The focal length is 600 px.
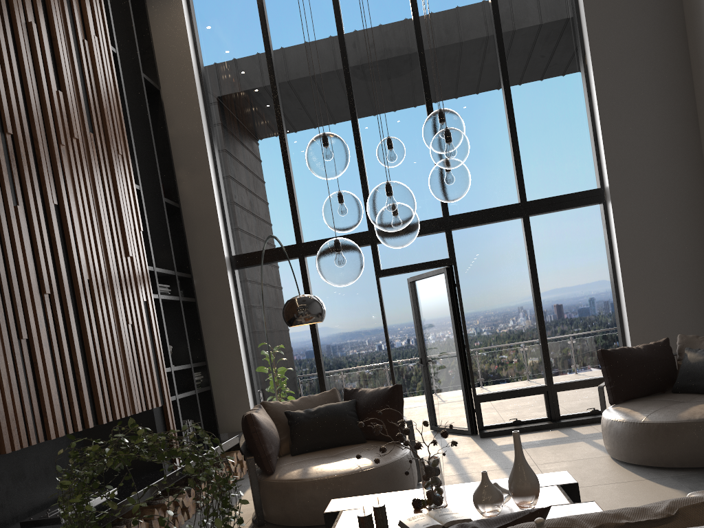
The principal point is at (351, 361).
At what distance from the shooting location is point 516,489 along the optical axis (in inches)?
118

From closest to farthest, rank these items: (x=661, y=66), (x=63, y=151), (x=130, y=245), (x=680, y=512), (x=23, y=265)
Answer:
(x=680, y=512) < (x=23, y=265) < (x=63, y=151) < (x=130, y=245) < (x=661, y=66)

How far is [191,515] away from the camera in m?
5.31

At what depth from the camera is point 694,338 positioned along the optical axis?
5408mm

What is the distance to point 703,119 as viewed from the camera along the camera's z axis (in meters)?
6.10

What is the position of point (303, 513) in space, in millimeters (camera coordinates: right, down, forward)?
(-356, 1117, 4425)

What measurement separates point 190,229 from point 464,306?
329 cm

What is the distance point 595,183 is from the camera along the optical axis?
6.64 metres

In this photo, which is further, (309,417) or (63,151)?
(309,417)

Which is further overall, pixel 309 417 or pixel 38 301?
pixel 309 417

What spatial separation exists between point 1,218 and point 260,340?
3.77 m

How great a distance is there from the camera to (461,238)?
6.86m

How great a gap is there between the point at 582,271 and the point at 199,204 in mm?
4429

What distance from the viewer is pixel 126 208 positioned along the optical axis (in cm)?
530

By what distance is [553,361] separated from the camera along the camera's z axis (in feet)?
22.4

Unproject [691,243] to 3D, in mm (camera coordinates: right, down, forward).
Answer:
(3556, -1244, 6295)

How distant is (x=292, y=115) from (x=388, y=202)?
15.8 feet

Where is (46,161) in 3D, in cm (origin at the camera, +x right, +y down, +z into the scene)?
(-216, -141, 425)

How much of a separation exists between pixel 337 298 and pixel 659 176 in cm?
368

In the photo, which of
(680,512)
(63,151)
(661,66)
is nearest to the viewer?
(680,512)

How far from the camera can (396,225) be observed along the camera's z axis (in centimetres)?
286

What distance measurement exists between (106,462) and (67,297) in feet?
11.4

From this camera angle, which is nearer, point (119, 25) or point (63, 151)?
point (63, 151)
